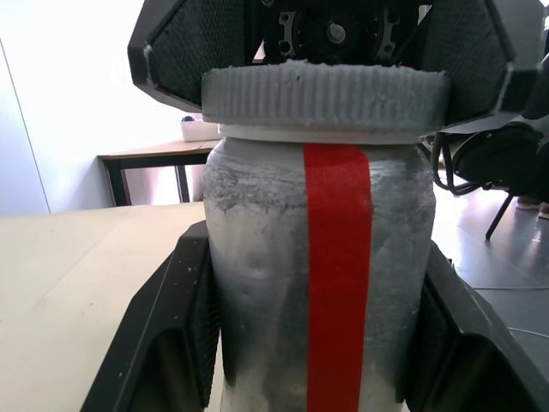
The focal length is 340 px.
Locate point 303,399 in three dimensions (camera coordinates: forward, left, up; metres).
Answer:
(0.065, -0.006, -0.038)

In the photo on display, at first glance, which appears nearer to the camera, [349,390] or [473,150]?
[349,390]

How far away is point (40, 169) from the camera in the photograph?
0.939 m

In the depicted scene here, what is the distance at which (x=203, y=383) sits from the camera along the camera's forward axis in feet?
0.222

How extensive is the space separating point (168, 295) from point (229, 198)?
0.022 metres

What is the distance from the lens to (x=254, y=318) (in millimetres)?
64

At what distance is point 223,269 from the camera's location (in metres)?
0.067

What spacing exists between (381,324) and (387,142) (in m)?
0.033

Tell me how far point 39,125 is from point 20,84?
0.112 m

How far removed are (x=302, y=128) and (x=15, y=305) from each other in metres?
0.447

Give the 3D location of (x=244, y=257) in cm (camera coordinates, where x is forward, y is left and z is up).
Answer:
(6.2, 0.5, -0.9)

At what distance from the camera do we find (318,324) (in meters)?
0.061

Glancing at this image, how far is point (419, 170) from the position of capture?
0.061 m

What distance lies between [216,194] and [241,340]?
0.099ft

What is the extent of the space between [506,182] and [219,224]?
0.957 ft

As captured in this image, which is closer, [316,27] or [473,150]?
[316,27]

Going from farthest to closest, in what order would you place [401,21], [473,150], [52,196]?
[52,196], [473,150], [401,21]

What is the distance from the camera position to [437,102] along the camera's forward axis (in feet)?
0.196

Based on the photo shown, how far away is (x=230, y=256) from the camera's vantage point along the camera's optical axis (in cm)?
6.4

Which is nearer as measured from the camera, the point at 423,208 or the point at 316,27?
the point at 423,208

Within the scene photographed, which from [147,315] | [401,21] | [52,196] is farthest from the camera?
[52,196]

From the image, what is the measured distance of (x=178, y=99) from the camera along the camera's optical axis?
0.206ft

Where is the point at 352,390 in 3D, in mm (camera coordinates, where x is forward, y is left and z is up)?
(64, -15, -35)
